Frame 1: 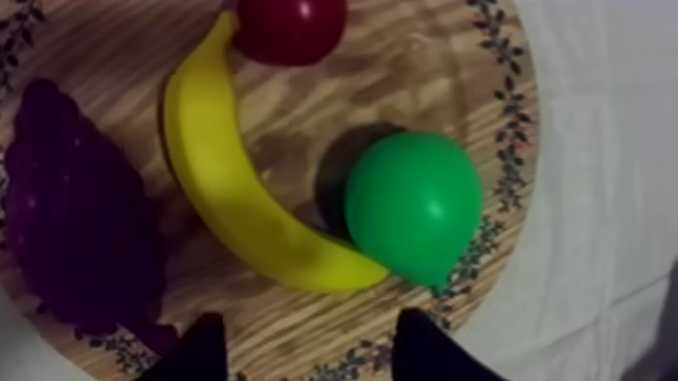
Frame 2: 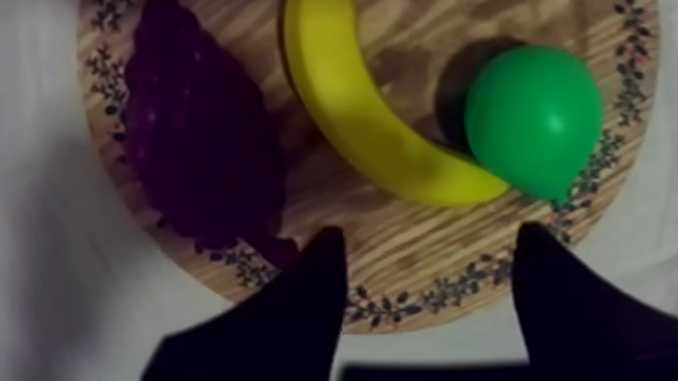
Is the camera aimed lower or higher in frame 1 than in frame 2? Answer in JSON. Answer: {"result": "higher"}
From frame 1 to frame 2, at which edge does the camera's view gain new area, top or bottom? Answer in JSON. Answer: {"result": "bottom"}
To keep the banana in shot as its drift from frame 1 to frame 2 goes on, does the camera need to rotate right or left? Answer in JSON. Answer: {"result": "right"}
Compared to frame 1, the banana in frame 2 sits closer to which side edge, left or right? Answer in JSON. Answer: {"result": "right"}
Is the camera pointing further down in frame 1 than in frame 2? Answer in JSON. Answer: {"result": "no"}
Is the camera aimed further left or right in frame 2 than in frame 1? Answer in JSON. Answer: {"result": "left"}
